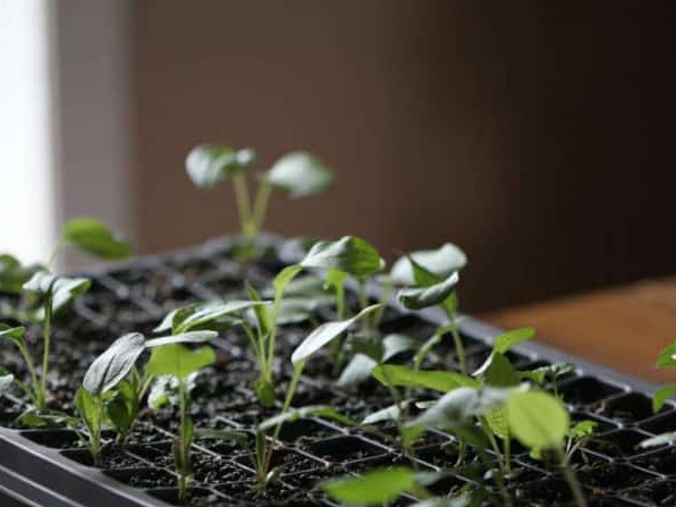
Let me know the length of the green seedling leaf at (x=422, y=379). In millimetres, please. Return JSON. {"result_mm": 47}
